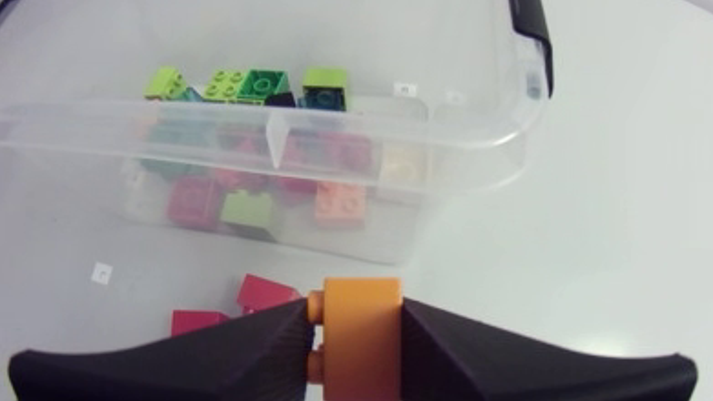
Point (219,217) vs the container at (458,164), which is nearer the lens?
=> the container at (458,164)
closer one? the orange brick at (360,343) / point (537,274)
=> the orange brick at (360,343)
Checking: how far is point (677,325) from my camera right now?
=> 227 mm
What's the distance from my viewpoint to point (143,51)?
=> 295 mm
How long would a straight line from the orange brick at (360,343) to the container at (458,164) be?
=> 49 mm
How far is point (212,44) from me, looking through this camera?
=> 299 mm
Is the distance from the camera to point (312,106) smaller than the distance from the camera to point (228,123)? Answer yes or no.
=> no
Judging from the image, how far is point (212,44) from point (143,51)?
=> 62 mm
